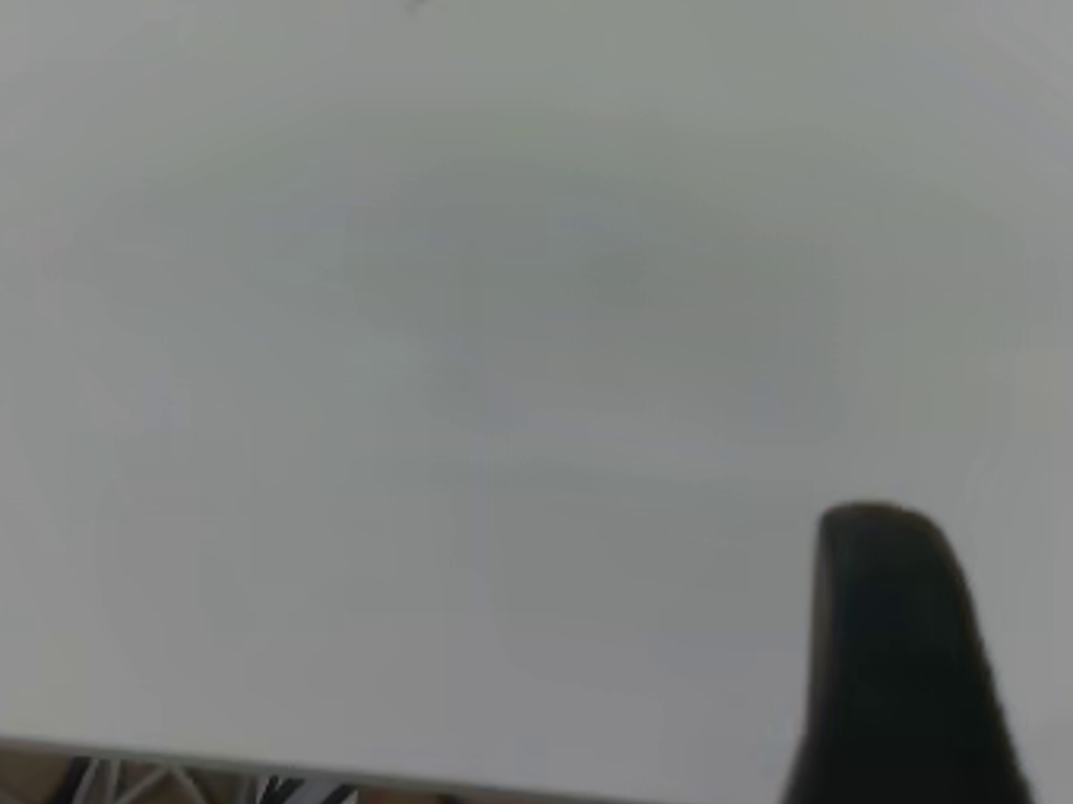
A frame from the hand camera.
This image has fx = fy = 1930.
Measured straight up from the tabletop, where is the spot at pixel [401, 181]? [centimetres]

Its height is 0.0 cm.

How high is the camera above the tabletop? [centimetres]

It's 45.4 cm up.

